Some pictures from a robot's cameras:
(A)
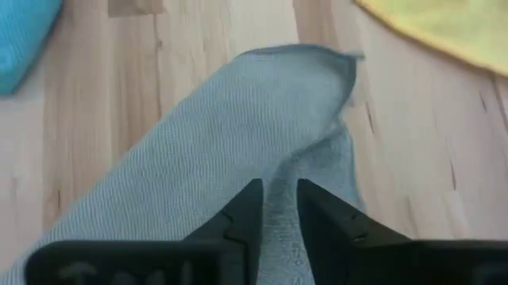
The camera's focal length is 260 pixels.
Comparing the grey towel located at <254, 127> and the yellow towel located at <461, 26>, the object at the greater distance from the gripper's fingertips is the yellow towel.
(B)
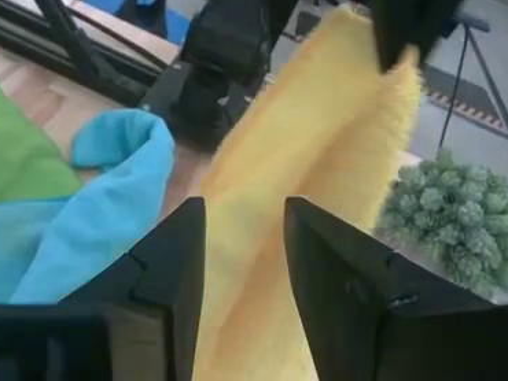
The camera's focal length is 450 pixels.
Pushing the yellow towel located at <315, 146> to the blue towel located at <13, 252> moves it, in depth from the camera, farther
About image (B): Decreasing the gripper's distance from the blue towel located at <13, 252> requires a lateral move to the left.
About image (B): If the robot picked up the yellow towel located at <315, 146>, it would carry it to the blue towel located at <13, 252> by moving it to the left in the frame.
